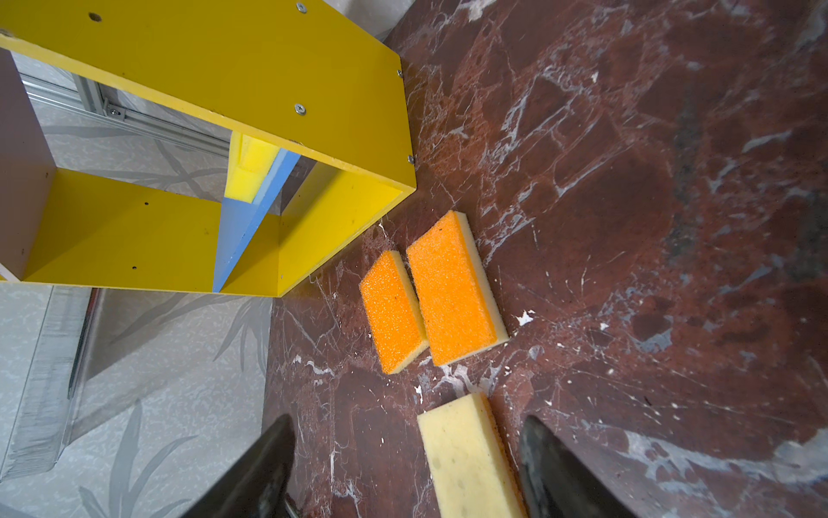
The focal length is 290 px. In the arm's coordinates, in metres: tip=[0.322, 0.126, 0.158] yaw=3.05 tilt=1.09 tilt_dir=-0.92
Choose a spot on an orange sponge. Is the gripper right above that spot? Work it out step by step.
Orange sponge: pixel (464, 322)
Spot straight below the gripper: (587, 384)
Gap right in the picture ≈ -0.079 m
Gap up in the picture ≈ 0.039 m
Picture right, in the arm's axes = (cos(yaw), sin(yaw)) = (cos(3.05), sin(3.05)) = (-0.996, 0.091)
Picture up, in the arm's axes = (-sin(yaw), cos(yaw)) = (-0.091, -0.996)
Move = gap right * picture right + gap up * picture up = -0.079 * (-0.996, 0.091) + 0.039 * (-0.091, -0.996) = (0.075, -0.046) m
Goal = tip + move = (0.322, 0.126) + (0.075, -0.046) = (0.397, 0.080) m
Distance to move = sqrt(0.075^2 + (-0.046)^2) = 0.088 m
Lined up (within 0.02 m)? 0.088 >= 0.02, so no
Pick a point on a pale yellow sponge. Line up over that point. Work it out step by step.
Pale yellow sponge: pixel (475, 486)
Spot straight below the gripper: (587, 384)
Gap right in the picture ≈ -0.077 m
Gap up in the picture ≈ -0.071 m
Picture right, in the arm's axes = (cos(yaw), sin(yaw)) = (cos(3.05), sin(3.05)) = (-0.996, 0.091)
Picture up, in the arm's axes = (-sin(yaw), cos(yaw)) = (-0.091, -0.996)
Move = gap right * picture right + gap up * picture up = -0.077 * (-0.996, 0.091) + (-0.071) * (-0.091, -0.996) = (0.083, 0.064) m
Goal = tip + move = (0.322, 0.126) + (0.083, 0.064) = (0.405, 0.190) m
Distance to move = sqrt(0.083^2 + 0.064^2) = 0.105 m
Lined up to begin with (within 0.02 m)? 0.105 >= 0.02, so no
